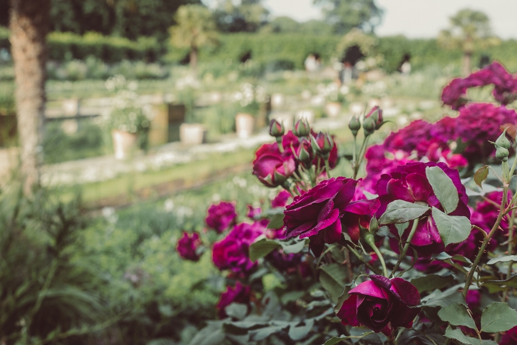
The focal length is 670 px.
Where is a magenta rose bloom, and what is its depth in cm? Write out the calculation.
Position in the image: (424, 193)
Opposite edges: (406, 164), (434, 252)
Span in the image = √((434 - 406)² + (252 - 164)²) = 92 px
Physical span ≈ 8.9 cm
Distance = focal length · physical span / span in the image = 670 · 8.9 / 92 = 64.8 cm
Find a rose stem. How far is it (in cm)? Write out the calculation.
Position in the image: (486, 241)
Opposite edges: (463, 298), (508, 186)
Span in the image = √((508 - 463)² + (298 - 186)²) = 121 px
Physical span ≈ 10.9 cm
Distance = focal length · physical span / span in the image = 670 · 10.9 / 121 = 60.4 cm
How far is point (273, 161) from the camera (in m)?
0.780
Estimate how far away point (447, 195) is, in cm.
60.4
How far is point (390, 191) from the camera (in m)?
0.648
